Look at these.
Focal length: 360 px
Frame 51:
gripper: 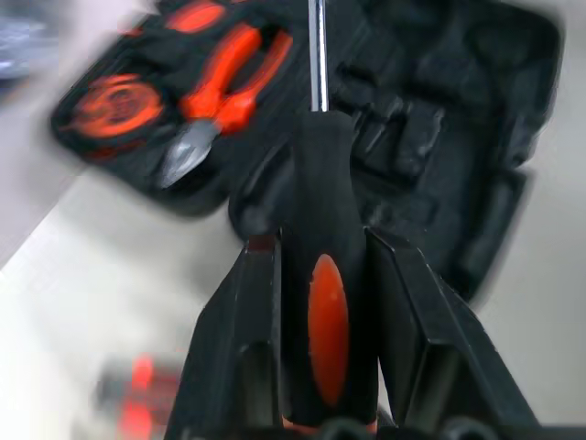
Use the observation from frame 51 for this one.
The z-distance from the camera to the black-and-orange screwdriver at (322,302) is 7.3 cm.
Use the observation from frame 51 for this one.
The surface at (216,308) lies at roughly 6.5 cm from the camera.
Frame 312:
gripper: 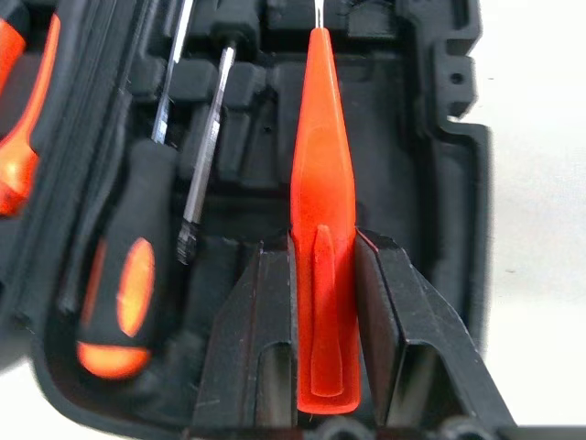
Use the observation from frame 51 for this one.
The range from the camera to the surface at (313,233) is 7.9 cm.
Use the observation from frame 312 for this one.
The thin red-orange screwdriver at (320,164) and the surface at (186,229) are 6.3 cm apart.
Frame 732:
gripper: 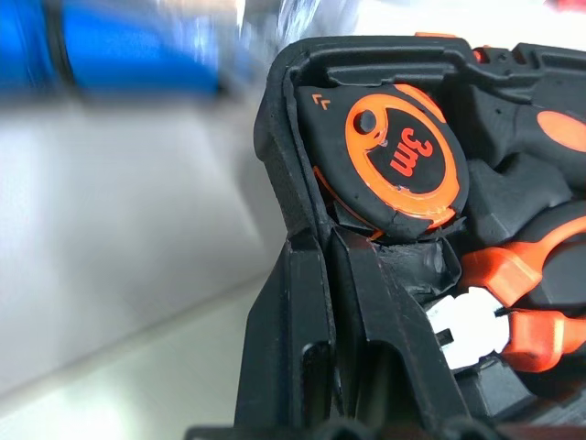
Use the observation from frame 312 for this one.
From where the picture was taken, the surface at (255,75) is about 13.9 cm away.
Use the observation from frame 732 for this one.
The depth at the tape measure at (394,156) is 11.2 cm.
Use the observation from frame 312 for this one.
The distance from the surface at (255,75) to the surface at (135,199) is 6.5 cm.
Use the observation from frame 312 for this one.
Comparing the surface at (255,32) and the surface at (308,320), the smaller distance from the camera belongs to the surface at (308,320).
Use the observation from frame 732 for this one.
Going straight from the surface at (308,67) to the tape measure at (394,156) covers 4.0 cm.
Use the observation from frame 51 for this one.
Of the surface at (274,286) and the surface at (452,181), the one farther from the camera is the surface at (452,181).
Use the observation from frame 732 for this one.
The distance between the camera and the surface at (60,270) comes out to 12.0 cm.
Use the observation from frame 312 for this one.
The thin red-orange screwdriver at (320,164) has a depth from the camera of 9.2 cm.
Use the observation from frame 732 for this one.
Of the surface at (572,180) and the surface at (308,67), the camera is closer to the surface at (308,67).
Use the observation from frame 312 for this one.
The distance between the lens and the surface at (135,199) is 12.6 cm.
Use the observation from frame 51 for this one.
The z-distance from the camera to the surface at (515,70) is 22.5 cm.
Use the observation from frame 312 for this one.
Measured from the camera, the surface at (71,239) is 12.5 cm away.
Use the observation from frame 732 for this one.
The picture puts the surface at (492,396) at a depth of 10.5 cm.
